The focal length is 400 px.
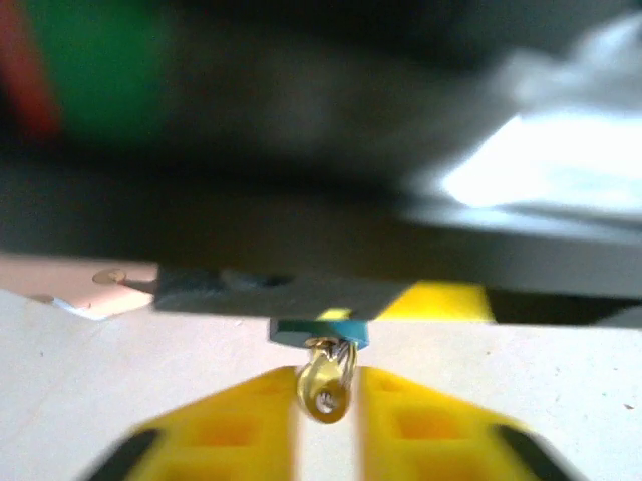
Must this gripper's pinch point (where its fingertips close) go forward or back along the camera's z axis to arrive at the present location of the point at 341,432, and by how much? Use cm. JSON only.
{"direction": "forward", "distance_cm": 4.8}

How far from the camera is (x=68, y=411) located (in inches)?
6.48

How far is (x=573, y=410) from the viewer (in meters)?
0.131

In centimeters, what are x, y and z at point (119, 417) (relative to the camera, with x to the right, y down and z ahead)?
(-8.2, 7.2, 15.9)

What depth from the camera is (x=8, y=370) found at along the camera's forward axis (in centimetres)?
17.9

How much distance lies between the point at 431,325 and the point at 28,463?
0.562 feet

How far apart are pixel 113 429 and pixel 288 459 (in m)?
0.131

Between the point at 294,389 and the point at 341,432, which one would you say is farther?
the point at 341,432

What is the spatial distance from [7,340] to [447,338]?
0.660 feet

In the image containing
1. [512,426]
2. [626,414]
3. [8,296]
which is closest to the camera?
[512,426]

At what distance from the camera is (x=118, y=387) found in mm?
165

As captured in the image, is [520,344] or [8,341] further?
[8,341]

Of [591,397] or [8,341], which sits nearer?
[591,397]

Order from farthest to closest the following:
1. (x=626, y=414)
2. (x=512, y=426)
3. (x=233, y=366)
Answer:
(x=233, y=366) → (x=626, y=414) → (x=512, y=426)

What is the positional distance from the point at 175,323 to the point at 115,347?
0.095 feet

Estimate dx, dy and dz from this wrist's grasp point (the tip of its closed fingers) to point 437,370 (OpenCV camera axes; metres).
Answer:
(0.041, 0.013, 0.051)

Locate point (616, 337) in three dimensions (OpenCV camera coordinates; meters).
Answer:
(0.104, 0.034, 0.138)

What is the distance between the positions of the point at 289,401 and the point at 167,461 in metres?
0.024

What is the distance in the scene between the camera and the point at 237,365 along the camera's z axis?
6.28 inches

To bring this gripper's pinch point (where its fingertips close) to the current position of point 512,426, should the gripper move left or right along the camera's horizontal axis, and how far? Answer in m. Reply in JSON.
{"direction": "right", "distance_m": 0.029}

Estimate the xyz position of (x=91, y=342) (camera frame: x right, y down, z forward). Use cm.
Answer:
(-10.4, 4.6, 17.7)

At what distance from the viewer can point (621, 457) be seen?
0.123 metres

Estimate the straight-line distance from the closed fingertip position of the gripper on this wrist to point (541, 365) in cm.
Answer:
8.9

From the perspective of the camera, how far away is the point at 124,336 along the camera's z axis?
175mm

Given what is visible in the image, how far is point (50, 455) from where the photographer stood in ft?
0.519

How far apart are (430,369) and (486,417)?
0.268 feet

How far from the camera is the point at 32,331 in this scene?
18.6 centimetres
